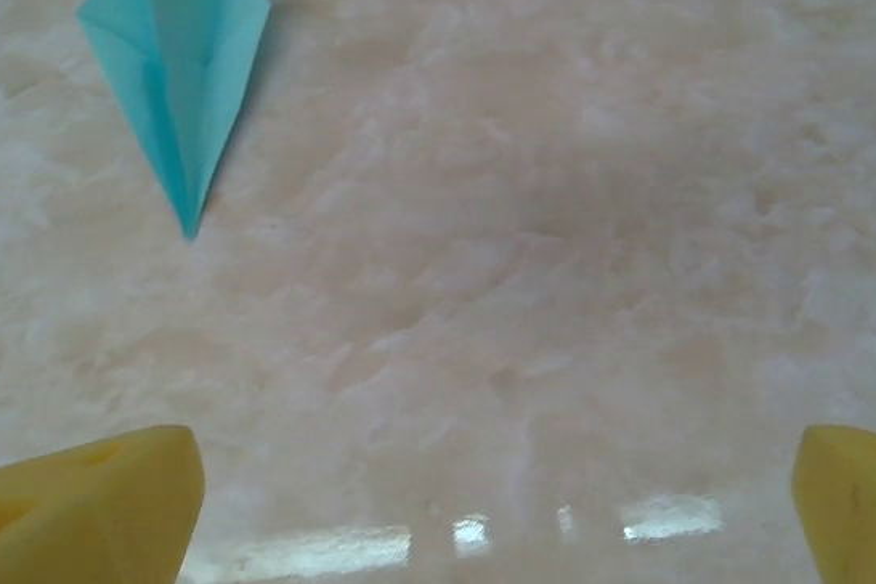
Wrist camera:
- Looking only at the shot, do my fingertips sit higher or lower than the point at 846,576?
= higher
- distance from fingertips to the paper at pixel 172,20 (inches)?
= 12.4
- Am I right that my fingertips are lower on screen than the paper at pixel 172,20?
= yes
